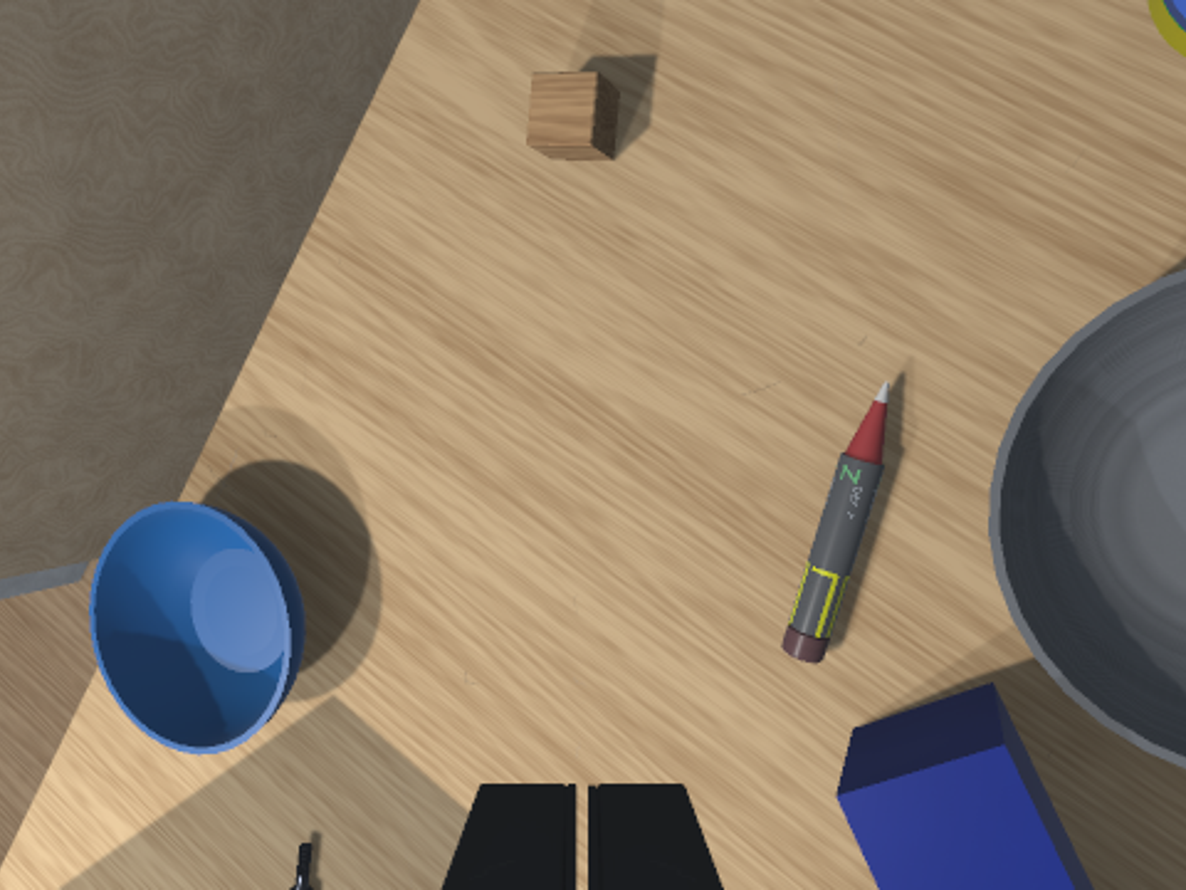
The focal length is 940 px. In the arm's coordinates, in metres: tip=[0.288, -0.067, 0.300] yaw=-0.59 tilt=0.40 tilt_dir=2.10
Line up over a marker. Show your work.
Marker: at (838, 537)
Going straight down, the gripper lands at: (835, 514)
Gap right in the image ≈ 0.001 m
Gap up in the image ≈ -0.007 m
Image right, in the arm's axes = (cos(yaw), sin(yaw)) = (cos(-0.59), sin(-0.59)) = (0.831, -0.556)
Image up, in the arm's axes = (-sin(yaw), cos(yaw)) = (0.556, 0.831)
Move = gap right × image right + gap up × image up = 0.001 × (0.831, -0.556) + (-0.007) × (0.556, 0.831) = (-0.003, -0.006) m
Target = tip + move = (0.288, -0.067) + (-0.003, -0.006) = (0.285, -0.073) m
Length of the move = √((-0.003)² + (-0.006)²) = 0.007 m
Lined up already (within 0.02 m)? 0.007 < 0.02, so yes
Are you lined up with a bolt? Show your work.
Bolt: at (302, 868)
Going straight down, the gripper lands at: (835, 514)
Gap right in the image ≈ -0.230 m
Gap up in the image ≈ -0.171 m
Image right, in the arm's axes = (cos(yaw), sin(yaw)) = (cos(-0.59), sin(-0.59)) = (0.831, -0.556)
Image up, in the arm's axes = (-sin(yaw), cos(yaw)) = (0.556, 0.831)
Move = gap right × image right + gap up × image up = -0.230 × (0.831, -0.556) + (-0.171) × (0.556, 0.831) = (-0.286, -0.014) m
Target = tip + move = (0.288, -0.067) + (-0.286, -0.014) = (0.002, -0.081) m
Length of the move = √((-0.286)² + (-0.014)²) = 0.286 m
Lined up (within 0.02 m)? 0.286 ≥ 0.02, so no
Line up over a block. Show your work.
Block: at (954, 802)
Going straight down, the gripper lands at: (835, 514)
Gap right in the image ≈ 0.038 m
Gap up in the image ≈ -0.075 m
Image right, in the arm's axes = (cos(yaw), sin(yaw)) = (cos(-0.59), sin(-0.59)) = (0.831, -0.556)
Image up, in the arm's axes = (-sin(yaw), cos(yaw)) = (0.556, 0.831)
Move = gap right × image right + gap up × image up = 0.038 × (0.831, -0.556) + (-0.075) × (0.556, 0.831) = (-0.010, -0.083) m
Target = tip + move = (0.288, -0.067) + (-0.010, -0.083) = (0.278, -0.150) m
Length of the move = √((-0.010)² + (-0.083)²) = 0.084 m
Lined up already (within 0.02 m)? 0.084 ≥ 0.02, so no
